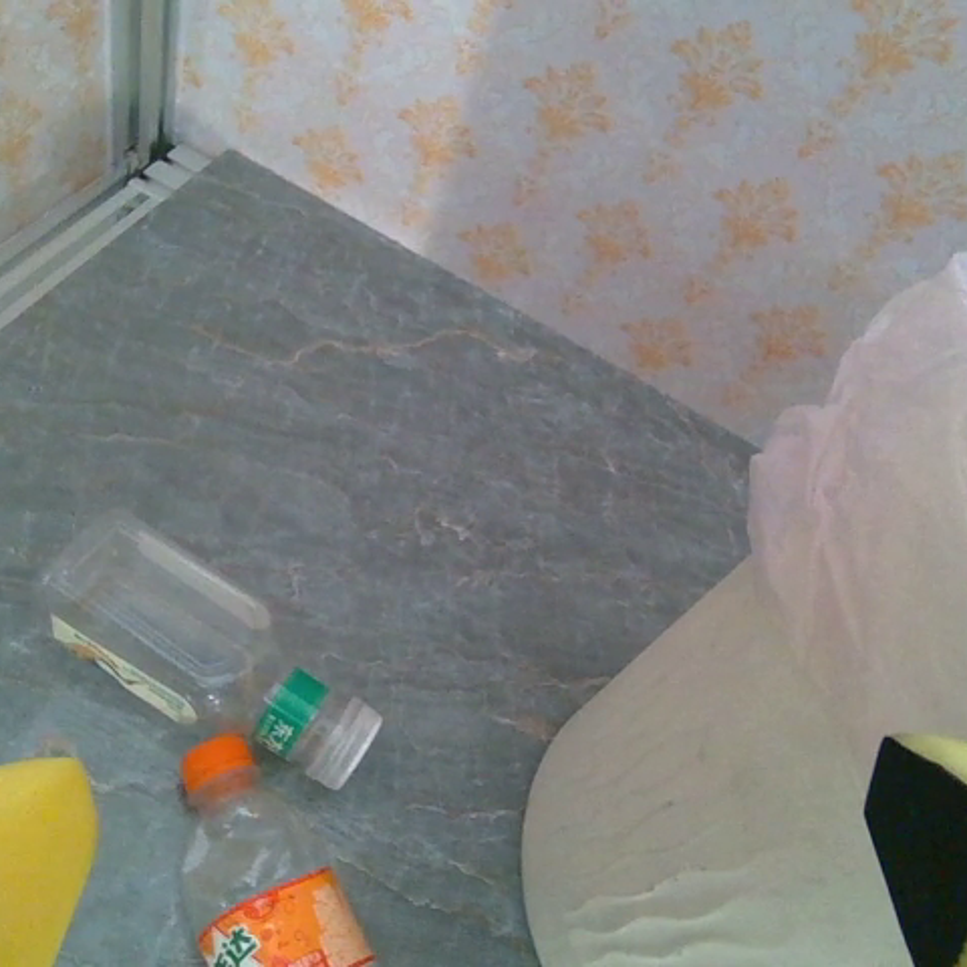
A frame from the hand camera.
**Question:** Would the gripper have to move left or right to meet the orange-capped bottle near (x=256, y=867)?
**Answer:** Left

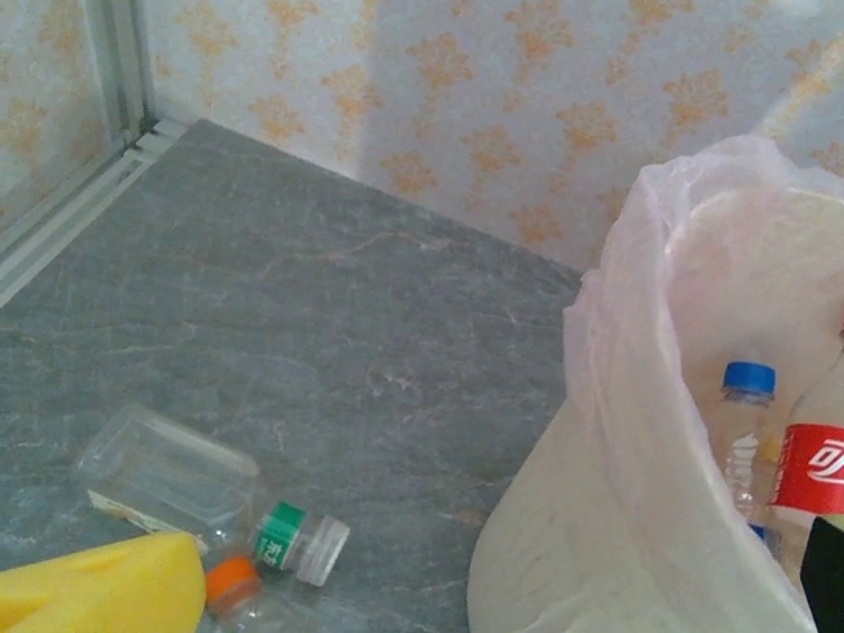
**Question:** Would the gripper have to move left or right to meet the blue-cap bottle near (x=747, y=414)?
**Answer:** Right

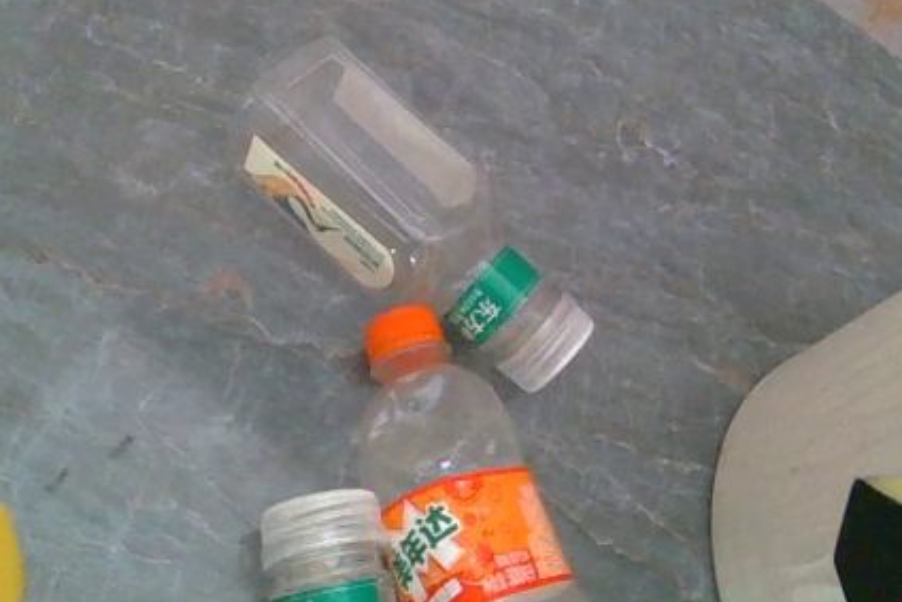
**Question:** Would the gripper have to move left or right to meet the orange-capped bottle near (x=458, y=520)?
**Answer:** Right

